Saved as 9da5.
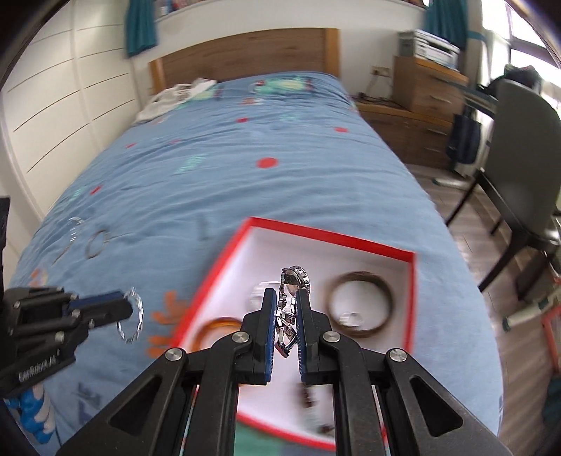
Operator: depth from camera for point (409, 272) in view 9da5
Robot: 0.207 metres
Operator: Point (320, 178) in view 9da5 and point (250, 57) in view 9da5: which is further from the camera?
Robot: Point (250, 57) in view 9da5
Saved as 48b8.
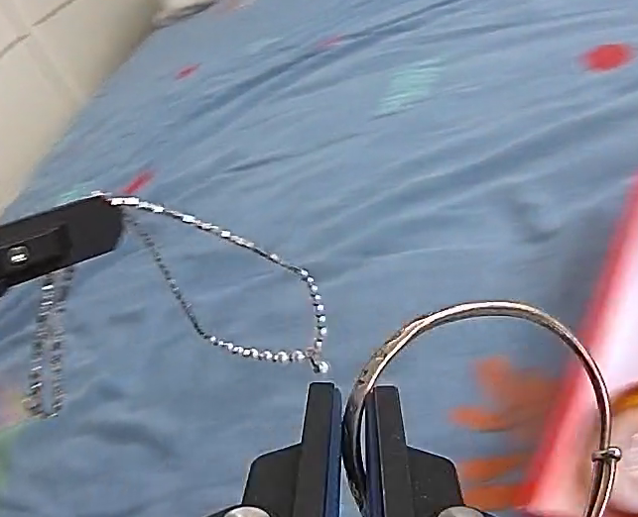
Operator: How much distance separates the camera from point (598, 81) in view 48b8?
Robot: 0.448 metres
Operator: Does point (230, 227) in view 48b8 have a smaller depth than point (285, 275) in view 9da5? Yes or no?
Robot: No
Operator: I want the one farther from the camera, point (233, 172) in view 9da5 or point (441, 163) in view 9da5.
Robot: Point (441, 163) in view 9da5
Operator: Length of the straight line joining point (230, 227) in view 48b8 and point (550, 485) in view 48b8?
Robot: 0.372 metres
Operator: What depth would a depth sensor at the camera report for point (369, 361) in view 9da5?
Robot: 0.066 metres
